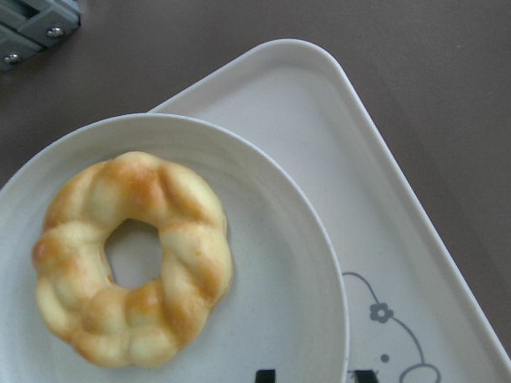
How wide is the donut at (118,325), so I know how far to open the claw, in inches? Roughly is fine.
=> Approx. 4 in
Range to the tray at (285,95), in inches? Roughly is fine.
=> Approx. 8 in
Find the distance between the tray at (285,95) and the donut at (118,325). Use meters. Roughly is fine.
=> Approx. 0.13 m
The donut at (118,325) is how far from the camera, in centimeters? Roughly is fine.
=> Approx. 18 cm
